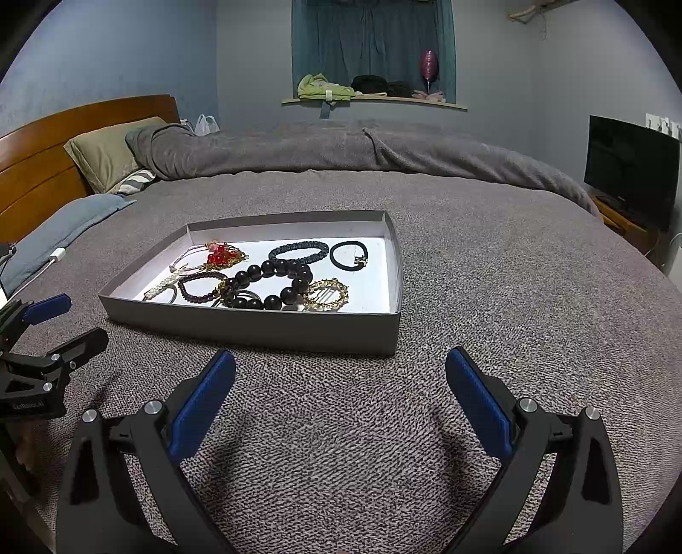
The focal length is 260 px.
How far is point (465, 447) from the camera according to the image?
10.3 cm

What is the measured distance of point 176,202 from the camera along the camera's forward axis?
1.949ft

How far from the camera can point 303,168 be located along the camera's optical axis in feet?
2.439

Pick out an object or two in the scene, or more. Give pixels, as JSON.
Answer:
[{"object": "wooden headboard", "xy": [39, 171]}, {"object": "olive pillow", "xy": [107, 149]}, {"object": "dark television", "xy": [631, 171]}]

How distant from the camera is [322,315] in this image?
6.04 inches

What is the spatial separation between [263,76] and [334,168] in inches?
76.67

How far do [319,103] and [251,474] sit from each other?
7.987 ft

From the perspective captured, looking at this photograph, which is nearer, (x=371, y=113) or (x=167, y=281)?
(x=167, y=281)

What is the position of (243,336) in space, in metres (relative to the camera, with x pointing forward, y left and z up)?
(0.173, 0.066, -0.040)

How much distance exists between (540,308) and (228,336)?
0.266 metres

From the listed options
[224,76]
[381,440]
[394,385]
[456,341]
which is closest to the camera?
[381,440]

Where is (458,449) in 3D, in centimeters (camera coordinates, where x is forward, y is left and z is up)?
(10.3, -6.2, -8.7)

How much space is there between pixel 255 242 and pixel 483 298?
28.3 cm

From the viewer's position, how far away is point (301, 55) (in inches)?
68.38

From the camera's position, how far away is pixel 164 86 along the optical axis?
1187 millimetres

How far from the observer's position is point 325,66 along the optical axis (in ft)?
6.752

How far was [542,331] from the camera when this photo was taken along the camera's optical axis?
163 mm

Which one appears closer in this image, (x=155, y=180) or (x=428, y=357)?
(x=428, y=357)
